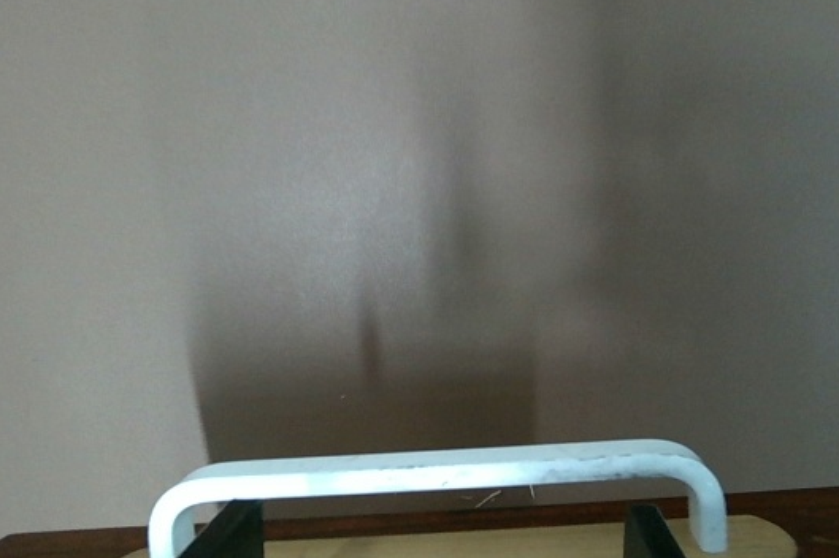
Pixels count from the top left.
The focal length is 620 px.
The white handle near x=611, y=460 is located 5.3 cm from the end effector's fingertips.
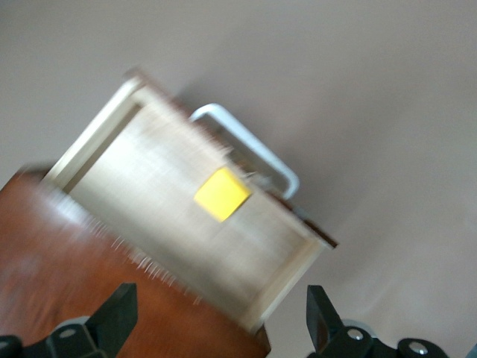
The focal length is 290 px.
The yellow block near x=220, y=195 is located 21.7 cm from the end effector's fingertips.
